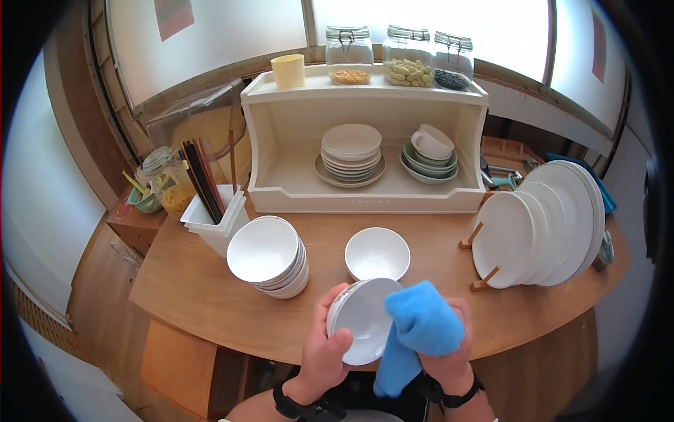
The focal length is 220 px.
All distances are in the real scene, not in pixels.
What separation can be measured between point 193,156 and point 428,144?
20.33 inches

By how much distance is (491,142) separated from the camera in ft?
1.932

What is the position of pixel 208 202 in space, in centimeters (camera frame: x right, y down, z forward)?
(-23.7, -1.3, 37.3)

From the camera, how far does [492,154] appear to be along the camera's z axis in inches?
22.94

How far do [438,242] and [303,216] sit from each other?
30.7cm

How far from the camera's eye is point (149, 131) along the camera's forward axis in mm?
441

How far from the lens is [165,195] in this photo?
0.479 metres

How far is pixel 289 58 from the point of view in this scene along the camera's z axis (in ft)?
1.253

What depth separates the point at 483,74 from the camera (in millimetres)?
455

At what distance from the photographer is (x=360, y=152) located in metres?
0.504

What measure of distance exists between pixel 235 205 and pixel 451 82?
1.706 feet

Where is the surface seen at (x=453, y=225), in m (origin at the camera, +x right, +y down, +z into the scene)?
(0.291, 0.038, 0.455)

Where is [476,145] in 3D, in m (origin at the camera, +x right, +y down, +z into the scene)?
(0.359, -0.156, 0.432)

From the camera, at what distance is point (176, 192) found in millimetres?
507

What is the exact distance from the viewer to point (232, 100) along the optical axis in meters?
0.490
